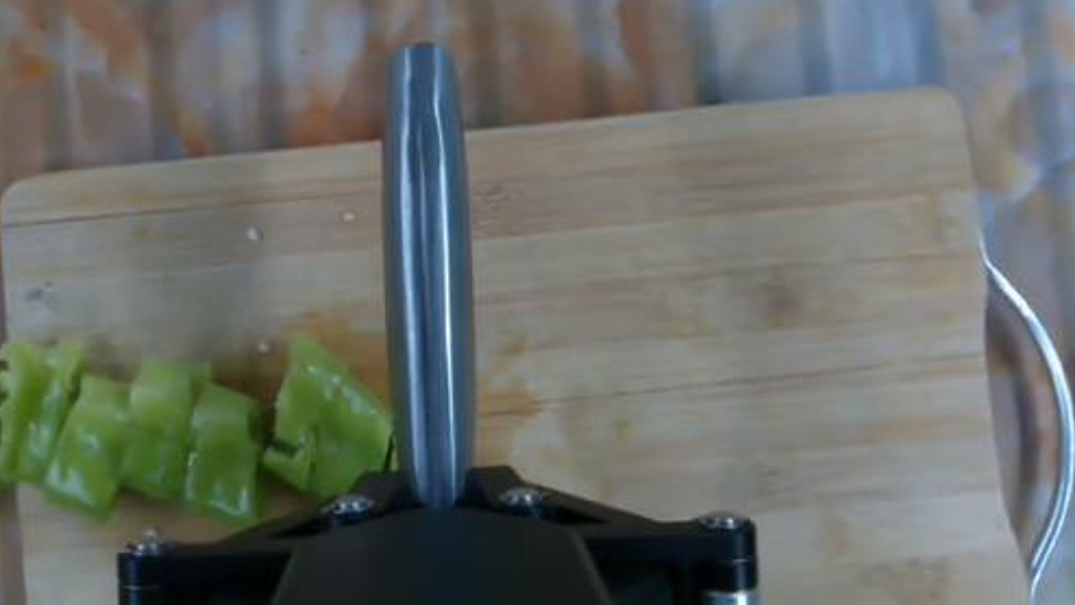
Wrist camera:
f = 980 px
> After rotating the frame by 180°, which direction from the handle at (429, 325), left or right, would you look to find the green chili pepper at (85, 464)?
right
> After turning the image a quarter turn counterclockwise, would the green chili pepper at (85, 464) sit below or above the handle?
below
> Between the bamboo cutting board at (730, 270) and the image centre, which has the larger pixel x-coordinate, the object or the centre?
the object
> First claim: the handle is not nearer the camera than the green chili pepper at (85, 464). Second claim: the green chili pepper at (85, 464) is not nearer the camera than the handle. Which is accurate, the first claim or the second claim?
the second claim
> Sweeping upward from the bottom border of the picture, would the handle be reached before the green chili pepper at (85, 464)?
no
